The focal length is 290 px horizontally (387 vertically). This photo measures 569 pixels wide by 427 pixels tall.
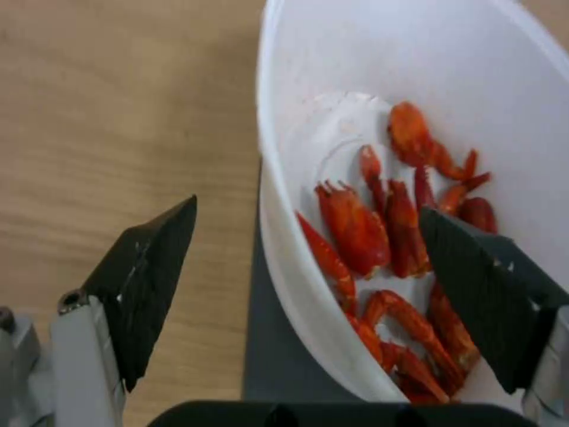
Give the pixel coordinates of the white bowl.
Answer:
(284, 285)

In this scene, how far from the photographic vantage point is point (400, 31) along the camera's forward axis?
21.9 cm

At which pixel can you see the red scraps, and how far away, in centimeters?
[356,232], 18.7 centimeters

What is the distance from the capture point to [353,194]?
0.20m

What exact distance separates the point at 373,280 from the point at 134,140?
18.3cm

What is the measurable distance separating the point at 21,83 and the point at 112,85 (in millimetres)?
55

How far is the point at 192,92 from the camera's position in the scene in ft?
0.75

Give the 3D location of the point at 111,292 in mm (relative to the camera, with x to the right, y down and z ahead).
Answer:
(-47, 16, 77)

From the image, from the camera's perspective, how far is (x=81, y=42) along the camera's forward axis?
215 millimetres

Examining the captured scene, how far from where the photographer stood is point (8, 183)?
0.17 m

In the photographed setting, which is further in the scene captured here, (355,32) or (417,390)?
(355,32)

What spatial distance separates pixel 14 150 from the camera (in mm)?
177

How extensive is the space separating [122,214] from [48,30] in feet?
0.42

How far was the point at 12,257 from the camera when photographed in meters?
0.16

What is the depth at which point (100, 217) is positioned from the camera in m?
0.18

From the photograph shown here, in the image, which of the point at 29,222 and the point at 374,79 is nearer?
the point at 29,222

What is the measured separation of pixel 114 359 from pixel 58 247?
126 millimetres

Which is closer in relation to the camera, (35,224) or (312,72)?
(35,224)

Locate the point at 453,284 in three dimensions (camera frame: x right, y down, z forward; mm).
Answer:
(60, 19, 102)
